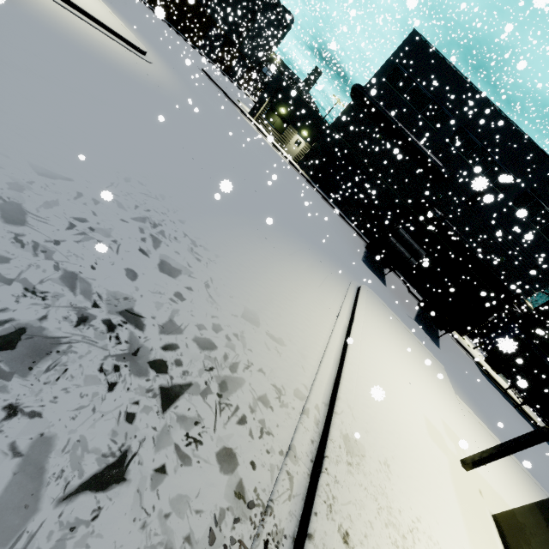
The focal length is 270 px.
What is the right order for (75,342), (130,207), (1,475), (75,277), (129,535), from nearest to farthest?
(1,475)
(129,535)
(75,342)
(75,277)
(130,207)

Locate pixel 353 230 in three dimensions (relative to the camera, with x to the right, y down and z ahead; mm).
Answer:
(7845, -4368, 27141)

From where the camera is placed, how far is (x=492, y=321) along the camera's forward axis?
38406 millimetres

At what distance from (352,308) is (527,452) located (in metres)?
13.9

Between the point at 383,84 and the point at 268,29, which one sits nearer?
the point at 383,84

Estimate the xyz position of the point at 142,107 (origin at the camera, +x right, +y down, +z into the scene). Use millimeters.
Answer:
(-4149, -5257, 8648)

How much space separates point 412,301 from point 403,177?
1260 centimetres

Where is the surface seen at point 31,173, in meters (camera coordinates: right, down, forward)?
(-3.30, -1.37, 3.72)

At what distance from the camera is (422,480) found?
484 cm

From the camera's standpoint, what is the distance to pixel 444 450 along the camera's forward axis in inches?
252

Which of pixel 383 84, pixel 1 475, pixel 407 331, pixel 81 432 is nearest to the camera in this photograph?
pixel 1 475

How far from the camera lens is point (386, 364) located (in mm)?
7527

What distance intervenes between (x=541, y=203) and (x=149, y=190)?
31904mm

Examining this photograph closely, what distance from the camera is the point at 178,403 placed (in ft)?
9.85

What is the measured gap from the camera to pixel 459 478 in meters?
5.96

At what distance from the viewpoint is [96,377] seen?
261 cm

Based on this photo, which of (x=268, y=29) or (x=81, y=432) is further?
(x=268, y=29)

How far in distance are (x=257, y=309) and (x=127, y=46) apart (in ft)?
47.8

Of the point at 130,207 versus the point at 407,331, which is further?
the point at 407,331

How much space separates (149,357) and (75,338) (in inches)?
29.3

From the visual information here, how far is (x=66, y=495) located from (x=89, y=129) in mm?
6193

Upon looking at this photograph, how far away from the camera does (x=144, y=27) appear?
2106 cm

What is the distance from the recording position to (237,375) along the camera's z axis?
3.86m
